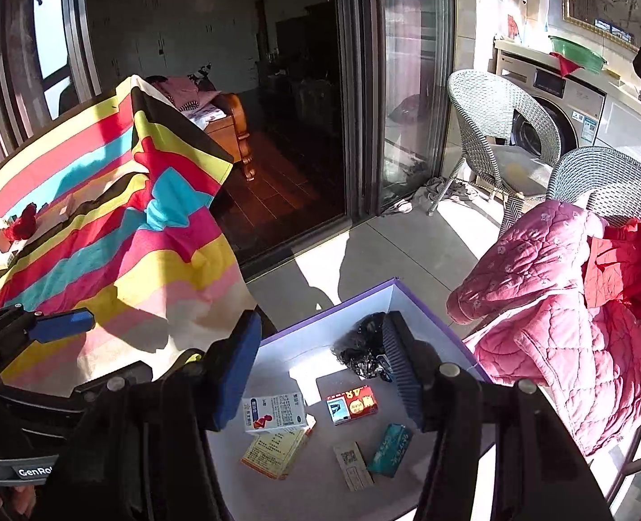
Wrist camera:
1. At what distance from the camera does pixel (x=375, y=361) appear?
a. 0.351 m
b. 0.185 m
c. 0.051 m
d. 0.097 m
a
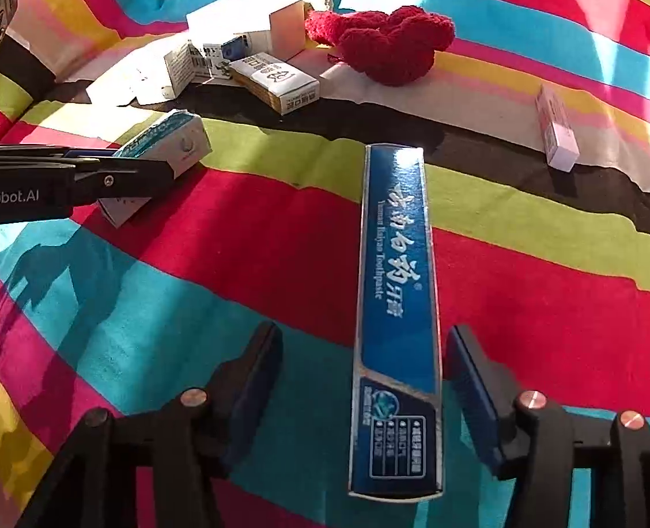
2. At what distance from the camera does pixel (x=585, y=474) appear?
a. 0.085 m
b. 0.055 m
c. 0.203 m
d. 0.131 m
a
